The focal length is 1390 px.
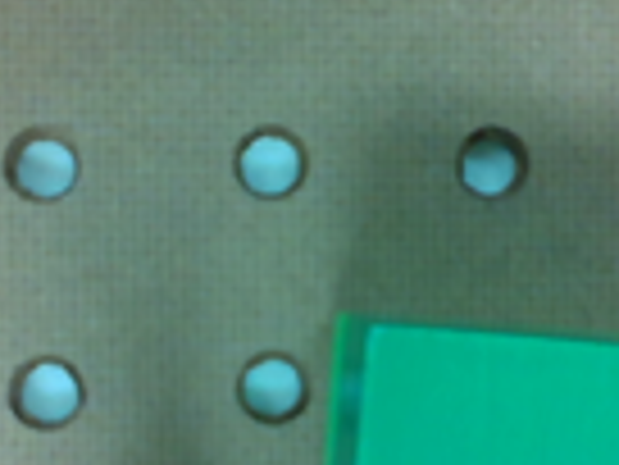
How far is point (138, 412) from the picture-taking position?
0.492 ft

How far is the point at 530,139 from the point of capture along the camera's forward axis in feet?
0.504

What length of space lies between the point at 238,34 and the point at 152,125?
0.044ft

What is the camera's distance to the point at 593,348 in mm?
123

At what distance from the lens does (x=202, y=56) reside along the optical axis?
0.151m

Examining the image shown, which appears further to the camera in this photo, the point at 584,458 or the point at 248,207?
the point at 248,207

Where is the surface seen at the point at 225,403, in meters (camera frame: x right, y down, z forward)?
(-0.009, 0.019, 0.151)

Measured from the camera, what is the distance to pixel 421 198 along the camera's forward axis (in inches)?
6.01

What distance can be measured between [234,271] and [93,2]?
32mm

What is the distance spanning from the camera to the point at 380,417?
0.398 feet

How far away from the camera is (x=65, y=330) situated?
0.149m

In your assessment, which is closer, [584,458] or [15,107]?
[584,458]

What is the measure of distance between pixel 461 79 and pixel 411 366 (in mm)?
43

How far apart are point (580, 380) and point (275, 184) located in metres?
0.046

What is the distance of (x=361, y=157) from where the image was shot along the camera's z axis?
152 mm

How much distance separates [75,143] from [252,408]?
1.36 inches

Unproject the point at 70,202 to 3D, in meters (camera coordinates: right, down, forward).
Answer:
(-0.026, -0.003, 0.149)

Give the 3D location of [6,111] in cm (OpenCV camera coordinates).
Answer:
(-3.2, -1.3, 14.9)

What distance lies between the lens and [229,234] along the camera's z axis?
15.1 centimetres
